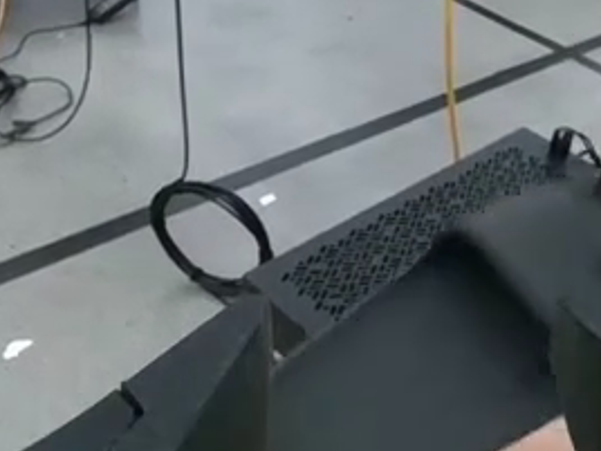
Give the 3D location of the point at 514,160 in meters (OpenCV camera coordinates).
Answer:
(0.338, -0.103, 1.122)

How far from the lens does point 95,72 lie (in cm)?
241.7

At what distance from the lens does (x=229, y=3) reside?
2.91 m

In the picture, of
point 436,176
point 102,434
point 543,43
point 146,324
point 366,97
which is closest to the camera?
point 102,434

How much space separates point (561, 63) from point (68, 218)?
188.0cm

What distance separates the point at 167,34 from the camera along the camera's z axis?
2.66 meters

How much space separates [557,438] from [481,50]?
250.7 centimetres

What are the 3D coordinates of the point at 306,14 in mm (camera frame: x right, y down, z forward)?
(25, -847, 2883)

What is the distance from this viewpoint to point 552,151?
1.14 metres

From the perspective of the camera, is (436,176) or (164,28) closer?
(436,176)

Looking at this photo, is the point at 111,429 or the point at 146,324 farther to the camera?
the point at 146,324

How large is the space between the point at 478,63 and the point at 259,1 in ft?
3.09

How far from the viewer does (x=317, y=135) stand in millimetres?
2211

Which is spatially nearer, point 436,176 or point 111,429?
point 111,429

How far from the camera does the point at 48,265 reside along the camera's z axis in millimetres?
1710

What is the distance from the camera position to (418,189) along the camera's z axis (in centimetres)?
105.0

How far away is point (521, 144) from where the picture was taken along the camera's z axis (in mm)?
1159

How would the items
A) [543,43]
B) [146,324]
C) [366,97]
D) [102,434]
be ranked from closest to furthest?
1. [102,434]
2. [146,324]
3. [366,97]
4. [543,43]

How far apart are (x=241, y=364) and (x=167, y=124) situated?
2.18m

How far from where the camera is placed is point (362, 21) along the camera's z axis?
2858 millimetres

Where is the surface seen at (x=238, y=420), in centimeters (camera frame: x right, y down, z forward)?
(-0.7, 2.2, 8.3)

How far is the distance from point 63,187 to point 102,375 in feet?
2.15

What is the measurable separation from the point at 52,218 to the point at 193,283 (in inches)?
16.89
